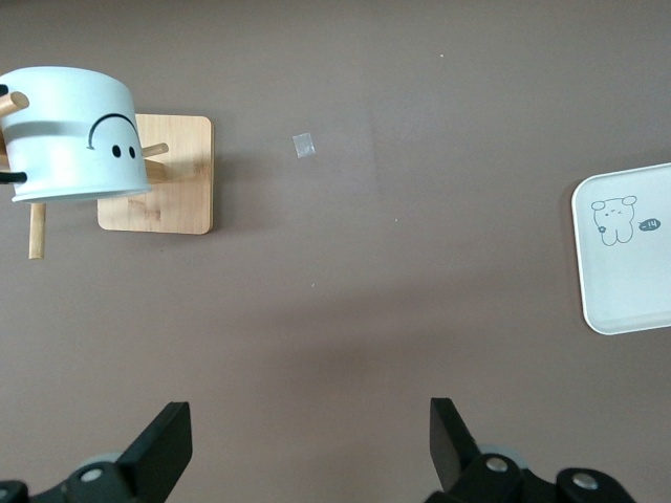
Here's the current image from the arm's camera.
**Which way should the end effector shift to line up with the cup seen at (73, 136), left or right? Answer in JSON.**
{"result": "left"}

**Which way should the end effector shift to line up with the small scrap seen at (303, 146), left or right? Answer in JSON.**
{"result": "left"}

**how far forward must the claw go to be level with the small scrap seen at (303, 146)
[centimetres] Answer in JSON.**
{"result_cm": 40}

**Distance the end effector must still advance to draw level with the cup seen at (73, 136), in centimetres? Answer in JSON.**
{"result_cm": 13}

